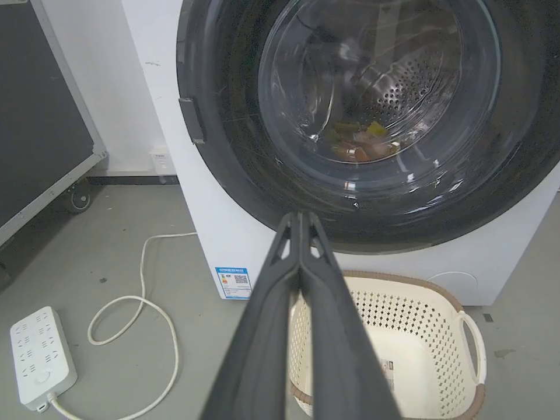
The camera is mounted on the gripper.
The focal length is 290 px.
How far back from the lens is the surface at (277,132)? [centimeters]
approx. 42.9 cm
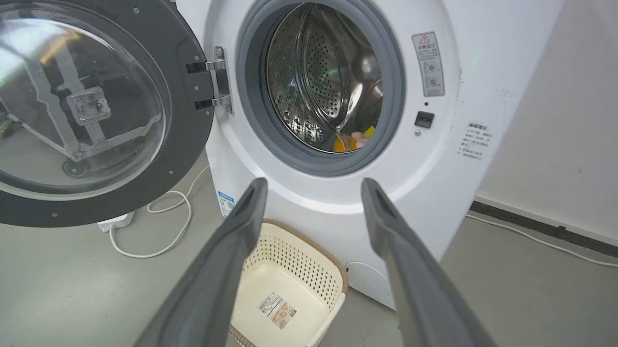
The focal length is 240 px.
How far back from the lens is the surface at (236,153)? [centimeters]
approx. 58.3 cm
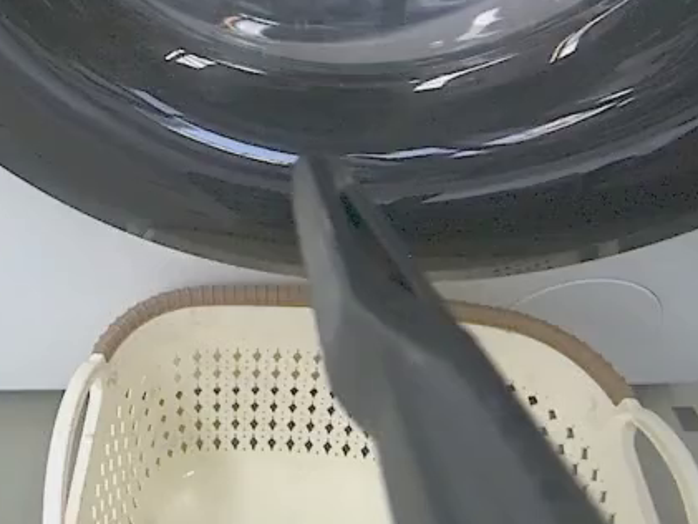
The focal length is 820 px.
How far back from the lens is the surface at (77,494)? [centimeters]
approx. 41.2 cm
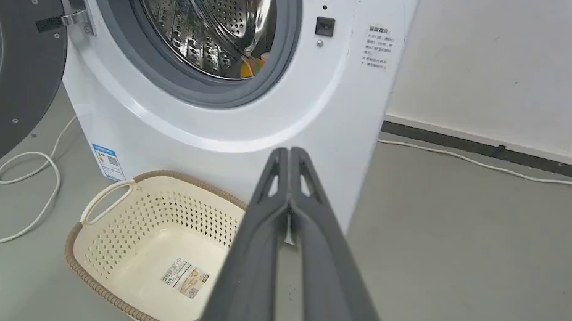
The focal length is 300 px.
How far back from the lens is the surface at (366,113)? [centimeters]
approx. 39.2 cm
